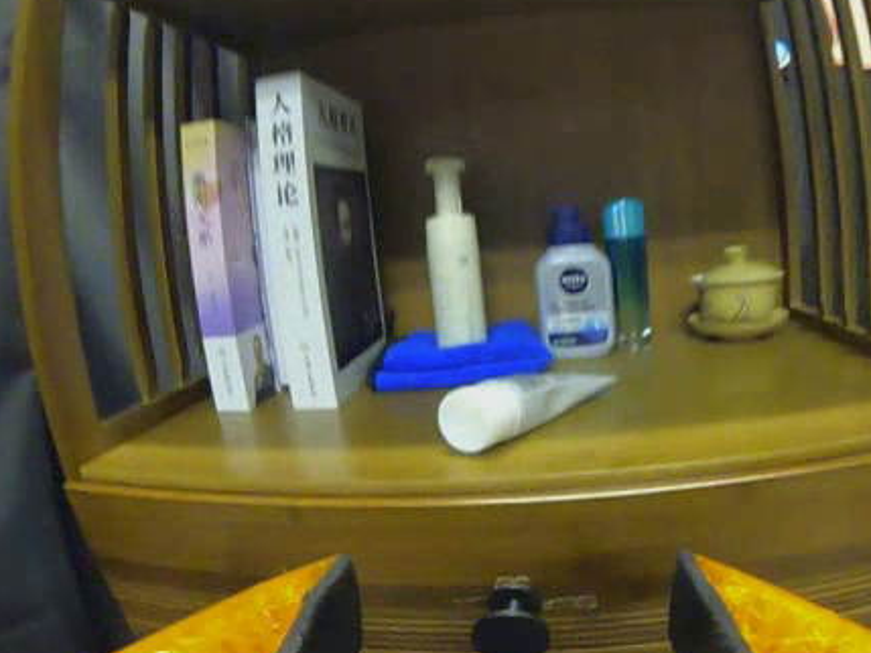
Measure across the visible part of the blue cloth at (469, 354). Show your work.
Physical size ≈ 12.2 cm
Edge pixels: (380, 365), (545, 346)
Apparent size = sqrt((545 - 380)^2 + (365 - 346)^2) = 166 px
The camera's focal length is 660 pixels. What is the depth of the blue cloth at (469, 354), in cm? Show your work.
Distance = focal length * physical size / apparent size = 660 * 12.2 / 166 = 48.5 cm
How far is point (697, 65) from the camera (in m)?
0.597
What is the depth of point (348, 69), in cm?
61.1
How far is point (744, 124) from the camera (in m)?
0.601
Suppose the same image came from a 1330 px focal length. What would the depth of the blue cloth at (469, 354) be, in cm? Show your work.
Distance = focal length * physical size / apparent size = 1330 * 12.2 / 166 = 97.7 cm
